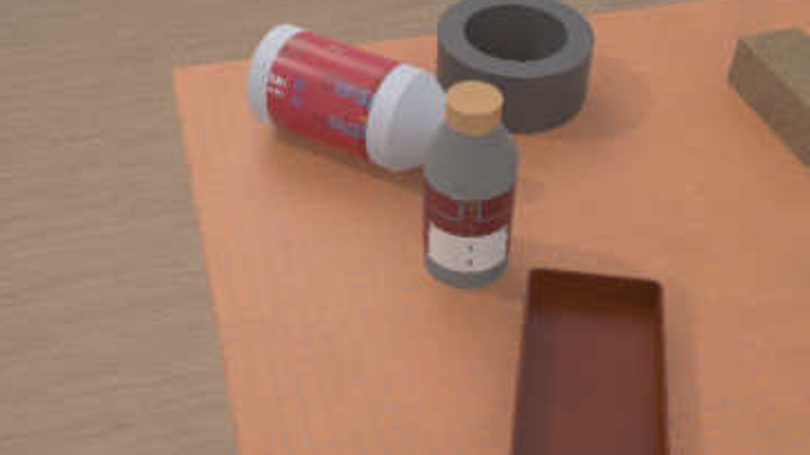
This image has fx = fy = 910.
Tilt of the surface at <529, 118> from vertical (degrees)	0
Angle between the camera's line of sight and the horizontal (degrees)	43
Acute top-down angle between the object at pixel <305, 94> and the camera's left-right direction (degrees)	30
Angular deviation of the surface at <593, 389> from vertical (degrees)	90
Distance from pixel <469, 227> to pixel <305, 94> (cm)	16.0
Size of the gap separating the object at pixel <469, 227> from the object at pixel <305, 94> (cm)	3.0
